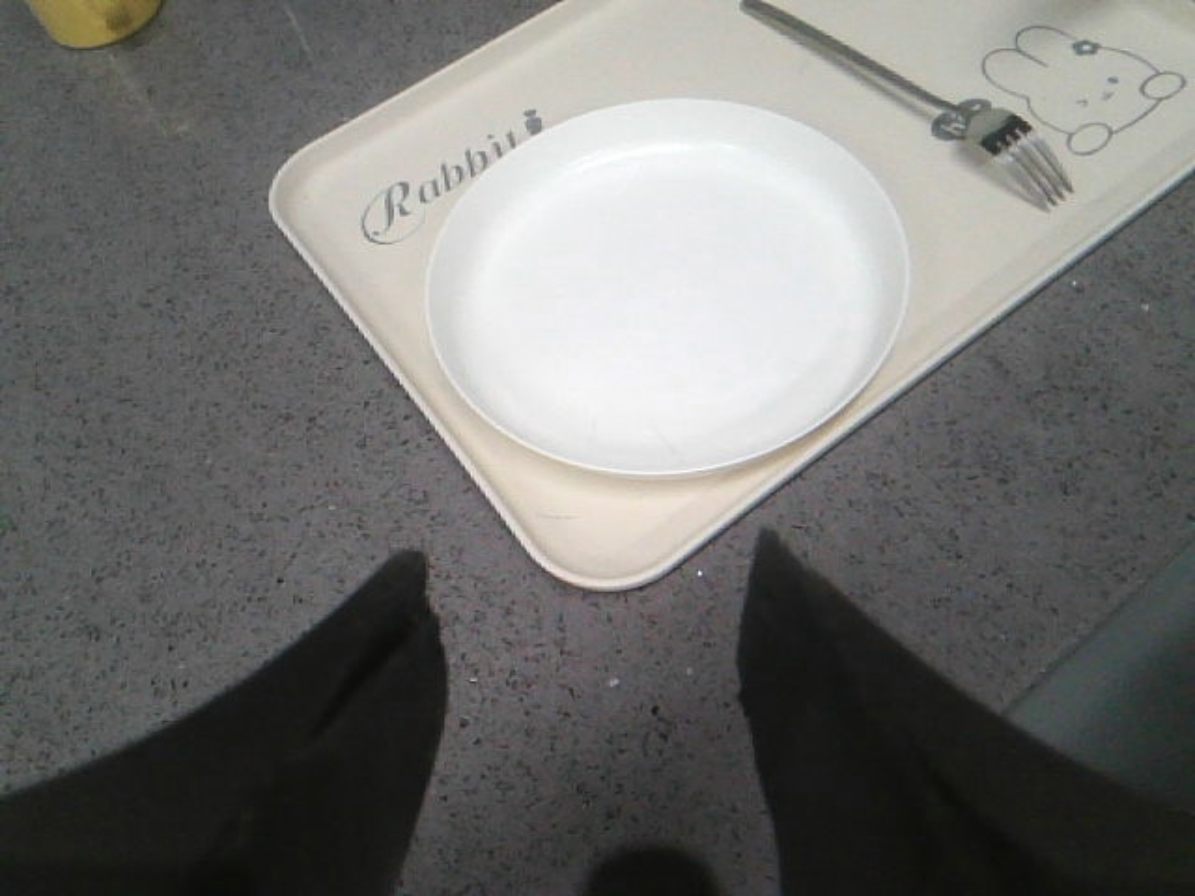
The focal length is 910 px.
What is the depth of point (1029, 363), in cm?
32.7
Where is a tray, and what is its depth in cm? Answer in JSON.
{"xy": [363, 196], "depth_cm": 41.6}
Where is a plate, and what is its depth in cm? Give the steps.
Location: (669, 280)
Endpoints: (428, 287), (908, 287)
Apparent size = 908 - 428 = 480 px
True size ≈ 18.1 cm
Distance from the camera = focal length · true size / apparent size = 910 · 18.1 / 480 = 34.3 cm
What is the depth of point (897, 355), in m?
0.336
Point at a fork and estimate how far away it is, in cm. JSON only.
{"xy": [977, 122], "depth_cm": 38.7}
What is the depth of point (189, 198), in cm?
43.4
